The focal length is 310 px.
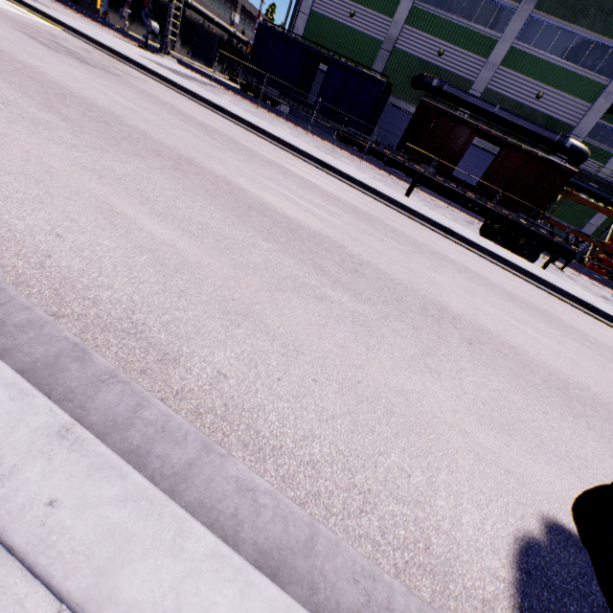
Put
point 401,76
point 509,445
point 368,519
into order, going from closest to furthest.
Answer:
point 368,519 → point 509,445 → point 401,76

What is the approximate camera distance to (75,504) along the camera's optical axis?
97cm

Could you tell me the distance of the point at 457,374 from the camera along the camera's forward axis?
127 inches

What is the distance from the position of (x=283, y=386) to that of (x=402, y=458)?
92cm

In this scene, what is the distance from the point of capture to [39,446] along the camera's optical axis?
3.43 feet

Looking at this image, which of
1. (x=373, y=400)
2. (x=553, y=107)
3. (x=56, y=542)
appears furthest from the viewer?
(x=553, y=107)

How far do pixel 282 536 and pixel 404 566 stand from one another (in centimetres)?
67

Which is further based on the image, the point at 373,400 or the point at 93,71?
the point at 93,71

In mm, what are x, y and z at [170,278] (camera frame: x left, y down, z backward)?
(1132, -236, -2561)

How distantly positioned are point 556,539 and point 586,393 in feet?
10.6

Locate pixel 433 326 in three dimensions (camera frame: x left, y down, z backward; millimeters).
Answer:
(-1649, 255, -3982)

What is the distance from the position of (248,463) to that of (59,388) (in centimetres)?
97

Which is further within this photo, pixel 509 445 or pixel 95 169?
pixel 95 169

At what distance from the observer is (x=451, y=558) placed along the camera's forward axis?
5.32 ft

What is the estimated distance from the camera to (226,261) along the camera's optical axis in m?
3.15

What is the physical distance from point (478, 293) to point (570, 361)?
6.11 ft

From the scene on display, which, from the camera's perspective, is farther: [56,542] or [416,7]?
[416,7]

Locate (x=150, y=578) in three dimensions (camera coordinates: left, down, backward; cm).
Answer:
(46, 80, -90)

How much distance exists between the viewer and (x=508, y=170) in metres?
20.8

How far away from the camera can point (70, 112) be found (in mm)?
4926

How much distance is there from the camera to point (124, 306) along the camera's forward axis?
211 cm

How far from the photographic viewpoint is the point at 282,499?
1444mm

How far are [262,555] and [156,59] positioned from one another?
2476 cm
